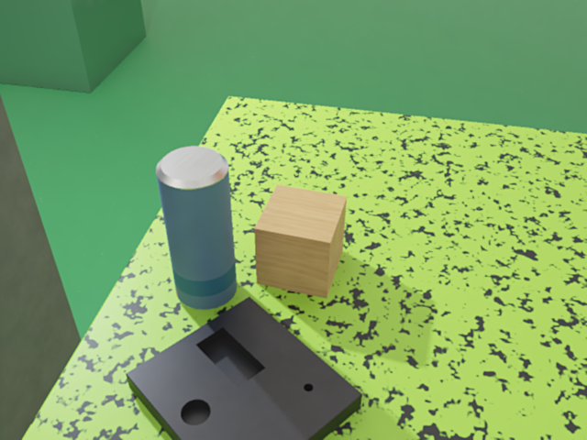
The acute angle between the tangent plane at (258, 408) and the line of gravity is 90 deg.
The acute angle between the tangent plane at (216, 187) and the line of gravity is 1 deg.
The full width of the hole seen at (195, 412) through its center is 21 millimetres.
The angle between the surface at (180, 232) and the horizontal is 90 deg.
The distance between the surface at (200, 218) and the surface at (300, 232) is 89 millimetres.
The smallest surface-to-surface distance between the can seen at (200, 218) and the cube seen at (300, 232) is 17 millimetres.
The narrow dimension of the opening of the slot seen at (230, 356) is 26 millimetres.
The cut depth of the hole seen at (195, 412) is 10 millimetres.
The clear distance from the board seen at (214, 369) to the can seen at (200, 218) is 16 millimetres.
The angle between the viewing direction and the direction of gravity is 51 deg.
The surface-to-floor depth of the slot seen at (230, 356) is 12 millimetres.
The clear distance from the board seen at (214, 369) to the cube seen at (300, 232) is 31 millimetres.
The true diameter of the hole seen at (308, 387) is 7 millimetres.
